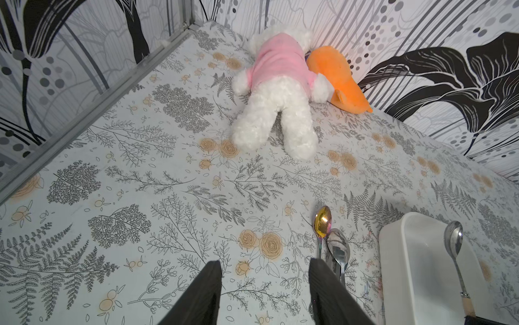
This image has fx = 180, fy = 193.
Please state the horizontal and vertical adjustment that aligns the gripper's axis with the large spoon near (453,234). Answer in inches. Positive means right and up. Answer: (+12, -5)
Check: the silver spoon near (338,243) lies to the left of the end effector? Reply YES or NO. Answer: NO
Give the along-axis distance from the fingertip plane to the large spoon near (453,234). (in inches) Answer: 6
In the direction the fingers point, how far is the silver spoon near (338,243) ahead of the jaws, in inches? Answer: 6
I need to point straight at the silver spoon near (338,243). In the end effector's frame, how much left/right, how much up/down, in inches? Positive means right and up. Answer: (+5, -7)
